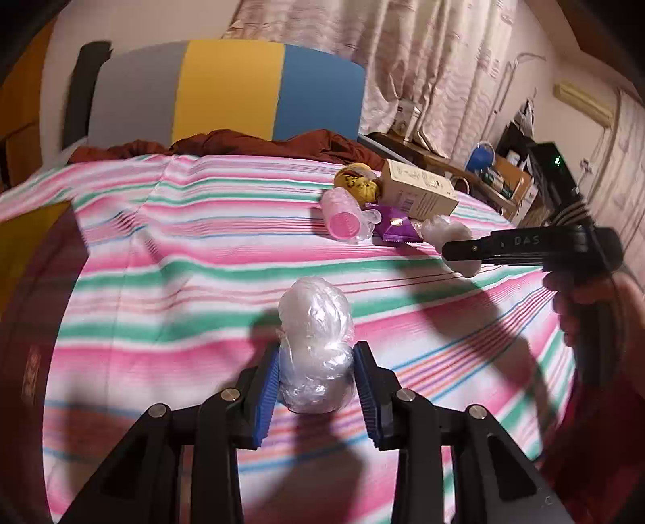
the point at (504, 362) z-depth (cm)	17
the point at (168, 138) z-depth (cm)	67
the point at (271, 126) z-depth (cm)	79
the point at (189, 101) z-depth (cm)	62
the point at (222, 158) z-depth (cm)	36
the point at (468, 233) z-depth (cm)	21
